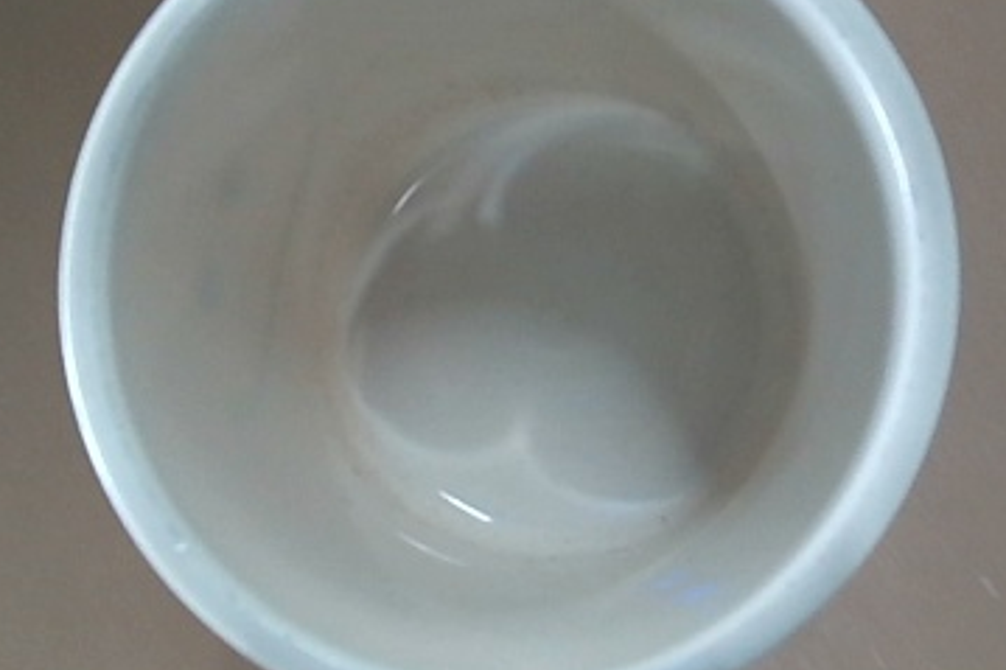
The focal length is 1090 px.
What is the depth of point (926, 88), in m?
0.208
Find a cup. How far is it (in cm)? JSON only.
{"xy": [511, 245], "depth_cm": 19.9}
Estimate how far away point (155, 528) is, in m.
0.118
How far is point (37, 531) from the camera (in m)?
0.211
